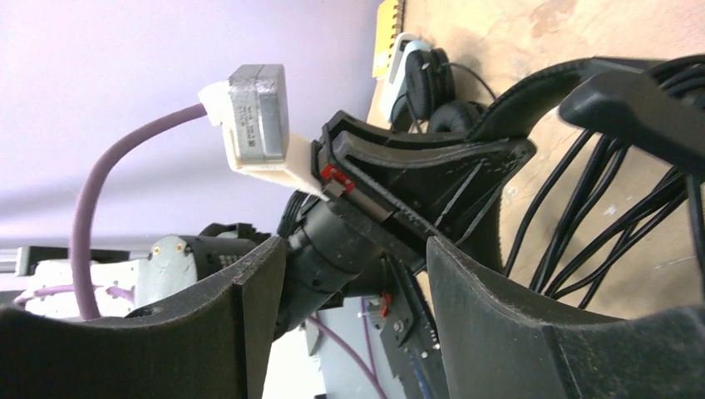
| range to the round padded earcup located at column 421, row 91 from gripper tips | 0.225 meters. |
